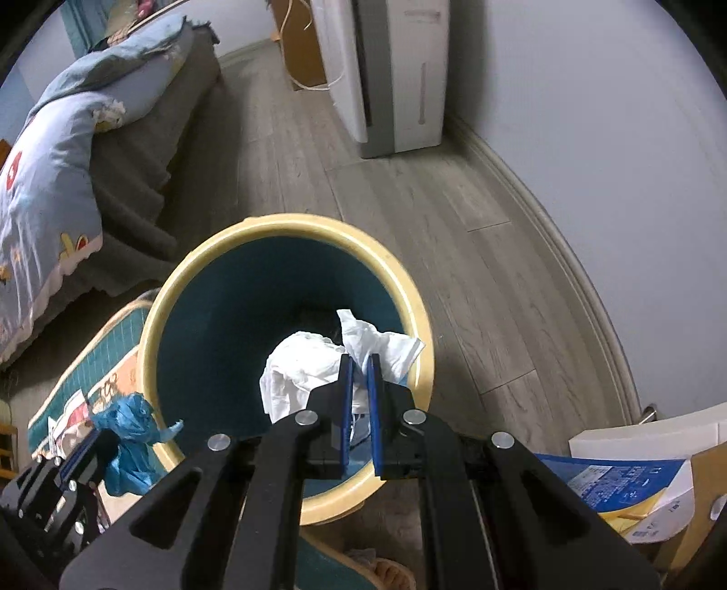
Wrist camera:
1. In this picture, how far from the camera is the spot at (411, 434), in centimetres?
7 cm
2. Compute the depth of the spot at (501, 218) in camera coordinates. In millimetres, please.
544 mm
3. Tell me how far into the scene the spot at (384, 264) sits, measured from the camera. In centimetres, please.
21 cm
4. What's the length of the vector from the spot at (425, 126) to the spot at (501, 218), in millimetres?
302 mm
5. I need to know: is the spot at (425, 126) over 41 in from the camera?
No
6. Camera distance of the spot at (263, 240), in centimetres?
25 cm
